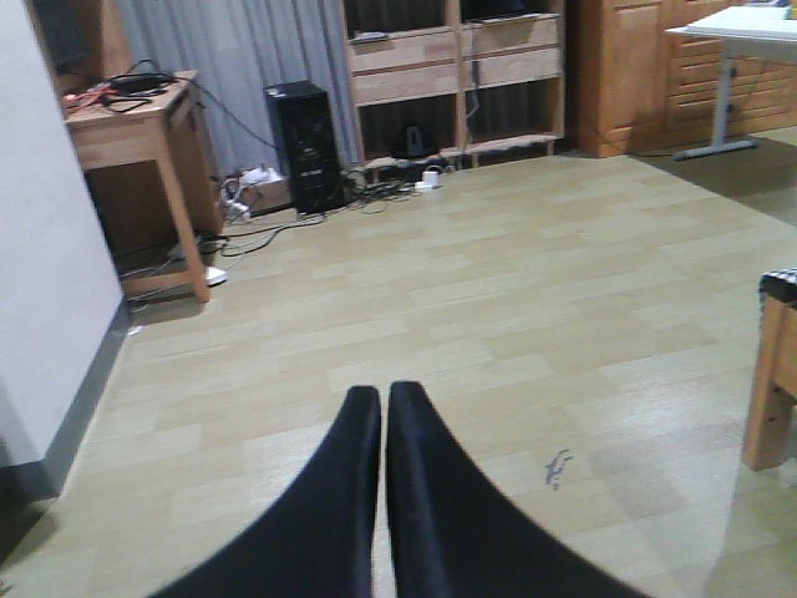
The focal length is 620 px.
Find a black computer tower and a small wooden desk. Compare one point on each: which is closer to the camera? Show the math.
Black computer tower: pixel (306, 145), depth ~ 299.7 cm
Small wooden desk: pixel (136, 112), depth ~ 204.6 cm
Comparison: 204.6 < 299.7
Closer: small wooden desk
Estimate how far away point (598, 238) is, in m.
2.47
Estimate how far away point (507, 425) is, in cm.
151.5
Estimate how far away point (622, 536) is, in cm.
119.3
